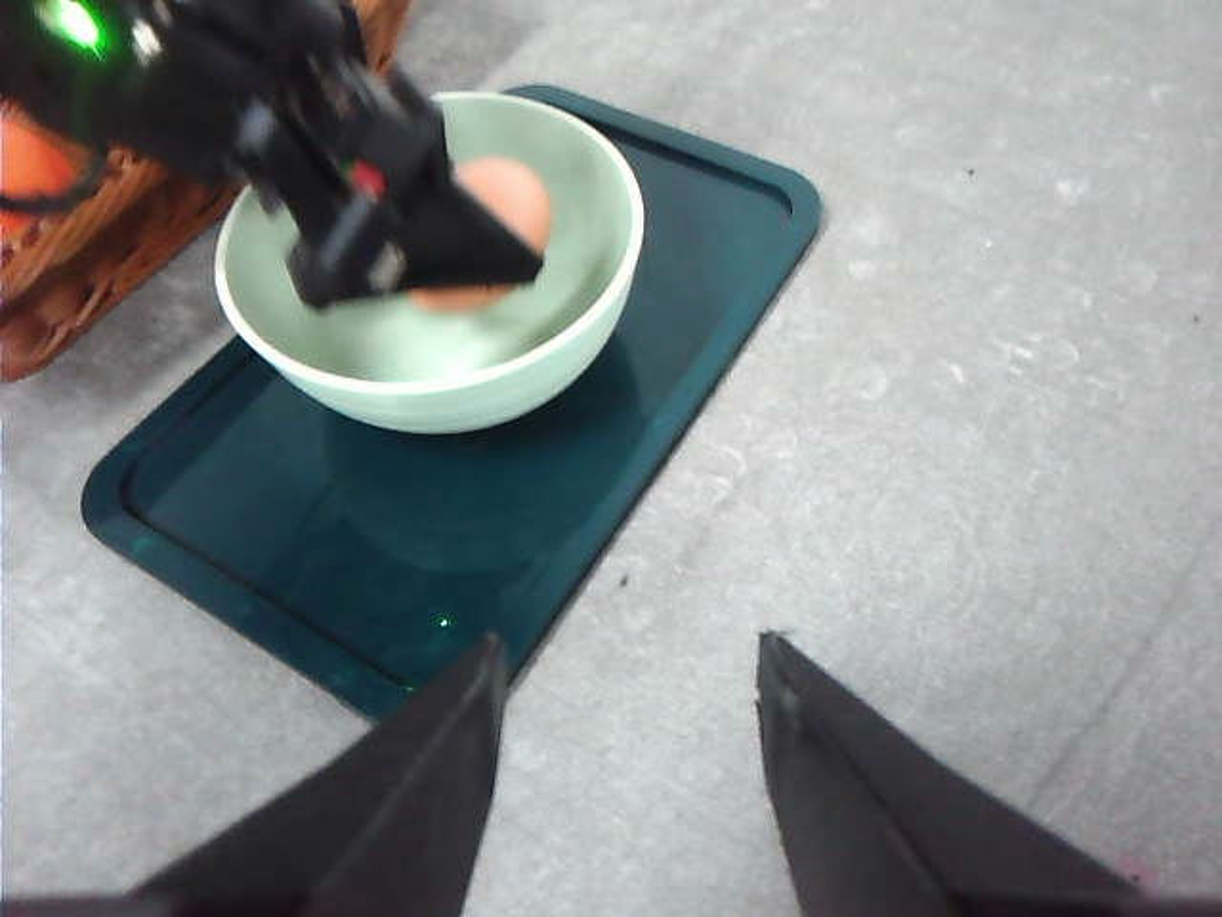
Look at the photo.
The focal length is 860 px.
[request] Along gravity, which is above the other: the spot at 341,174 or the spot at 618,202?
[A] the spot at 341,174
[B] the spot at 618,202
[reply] A
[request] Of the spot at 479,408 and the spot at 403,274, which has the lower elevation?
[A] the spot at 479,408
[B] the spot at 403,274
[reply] A
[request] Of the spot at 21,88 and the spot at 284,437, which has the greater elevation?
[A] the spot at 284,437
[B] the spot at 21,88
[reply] B
